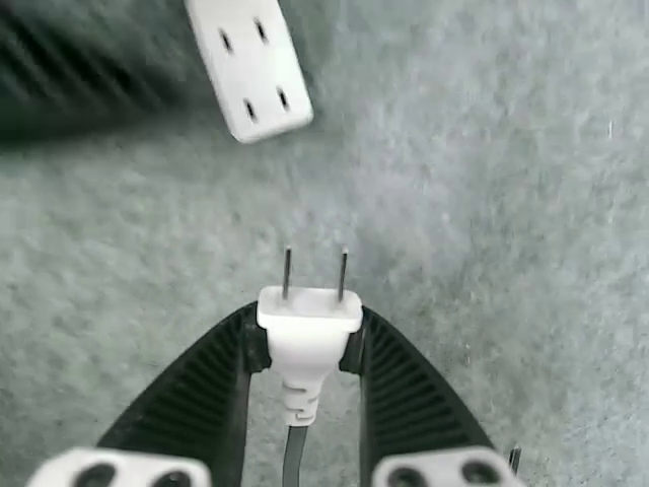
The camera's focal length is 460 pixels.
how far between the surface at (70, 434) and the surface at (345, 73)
195 millimetres.
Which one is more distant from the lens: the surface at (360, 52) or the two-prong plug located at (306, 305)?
The surface at (360, 52).
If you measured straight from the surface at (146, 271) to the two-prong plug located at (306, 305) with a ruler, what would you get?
93 millimetres.
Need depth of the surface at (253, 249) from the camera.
193 millimetres.
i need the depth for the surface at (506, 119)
196 millimetres.
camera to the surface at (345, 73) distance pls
178 millimetres.
